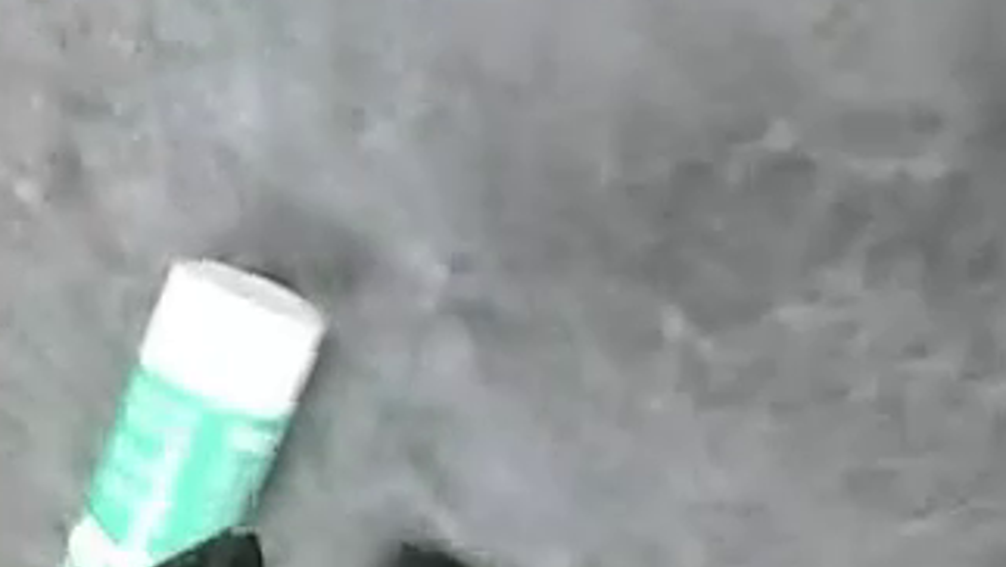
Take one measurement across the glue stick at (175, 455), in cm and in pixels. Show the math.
Real size ≈ 2.1 cm
Opposite edges: (110, 431), (264, 488)
Apparent size = √((264 - 110)² + (488 - 431)²) = 164 px
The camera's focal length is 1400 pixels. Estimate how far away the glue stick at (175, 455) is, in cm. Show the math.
Distance = focal length × real size / apparent size = 1400 × 2.1 / 164 = 17.9 cm
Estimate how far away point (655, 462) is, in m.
0.182
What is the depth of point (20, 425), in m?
0.187
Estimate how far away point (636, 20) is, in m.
0.175
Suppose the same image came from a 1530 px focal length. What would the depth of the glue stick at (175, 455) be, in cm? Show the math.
Distance = focal length × real size / apparent size = 1530 × 2.1 / 164 = 19.6 cm
